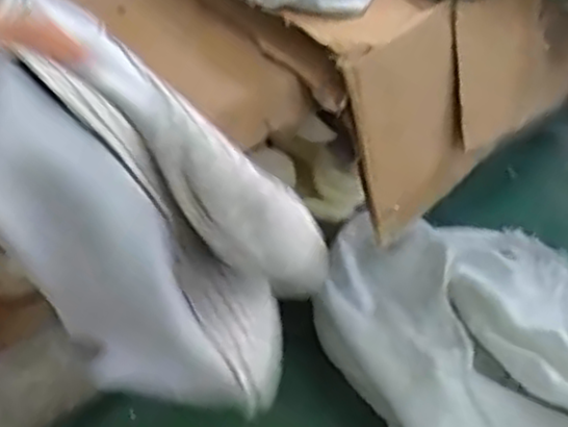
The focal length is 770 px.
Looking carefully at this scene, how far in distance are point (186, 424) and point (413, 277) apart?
0.503 m

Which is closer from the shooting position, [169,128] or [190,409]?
[169,128]

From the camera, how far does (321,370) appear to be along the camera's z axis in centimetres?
151.0

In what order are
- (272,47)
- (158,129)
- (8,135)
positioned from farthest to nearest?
(272,47) → (158,129) → (8,135)

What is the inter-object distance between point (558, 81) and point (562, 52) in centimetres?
7.6

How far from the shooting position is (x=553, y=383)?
131.0cm

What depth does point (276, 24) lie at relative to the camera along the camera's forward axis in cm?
102.6

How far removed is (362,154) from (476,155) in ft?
0.766

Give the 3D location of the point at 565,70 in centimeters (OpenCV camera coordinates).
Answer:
(48.6, -24.9, 136.7)

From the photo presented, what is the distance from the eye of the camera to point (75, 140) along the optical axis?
34.3 centimetres

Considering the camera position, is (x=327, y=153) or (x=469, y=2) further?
(x=327, y=153)

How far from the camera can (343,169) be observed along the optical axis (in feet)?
4.901

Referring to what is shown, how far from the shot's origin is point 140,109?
1.236ft

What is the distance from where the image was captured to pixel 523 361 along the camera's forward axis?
4.446 feet

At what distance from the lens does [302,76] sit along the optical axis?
104.1 cm

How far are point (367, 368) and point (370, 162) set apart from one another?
0.514 meters

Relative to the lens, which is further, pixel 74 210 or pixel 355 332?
pixel 355 332

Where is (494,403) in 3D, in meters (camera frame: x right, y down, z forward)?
(0.350, 0.316, 1.343)

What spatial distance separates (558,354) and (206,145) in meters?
1.087

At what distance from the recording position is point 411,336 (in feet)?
4.702

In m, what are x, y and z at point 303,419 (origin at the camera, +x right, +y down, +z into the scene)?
(0.033, 0.374, 1.443)

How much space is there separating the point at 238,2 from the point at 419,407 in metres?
0.732

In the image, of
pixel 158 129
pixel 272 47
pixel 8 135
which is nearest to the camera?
pixel 8 135
